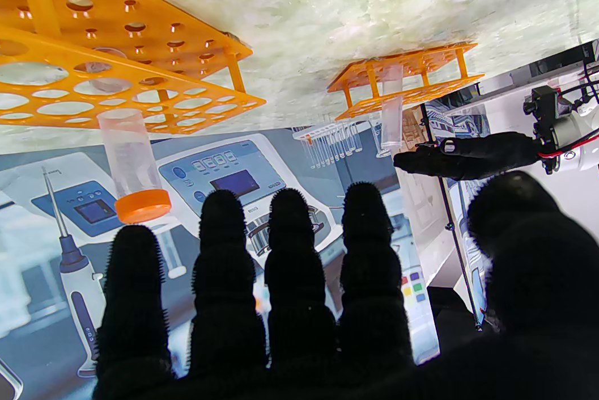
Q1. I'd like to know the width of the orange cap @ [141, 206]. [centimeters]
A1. 2.0

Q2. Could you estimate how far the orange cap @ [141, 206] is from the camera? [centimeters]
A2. 20.3

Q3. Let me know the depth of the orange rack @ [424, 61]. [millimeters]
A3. 464

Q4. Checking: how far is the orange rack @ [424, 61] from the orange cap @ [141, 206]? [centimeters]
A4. 45.0

